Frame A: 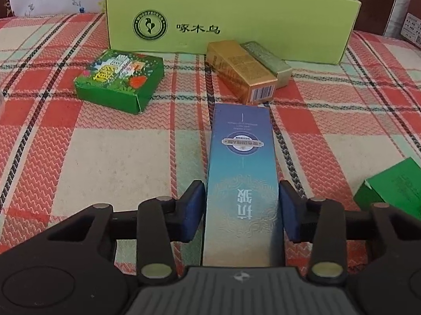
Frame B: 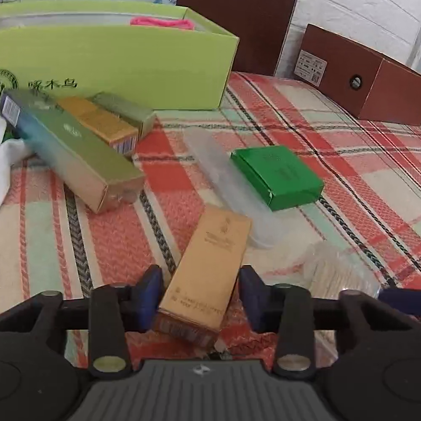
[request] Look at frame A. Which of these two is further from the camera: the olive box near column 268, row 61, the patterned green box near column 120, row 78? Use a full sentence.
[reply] Between the olive box near column 268, row 61 and the patterned green box near column 120, row 78, the object deeper in the scene is the olive box.
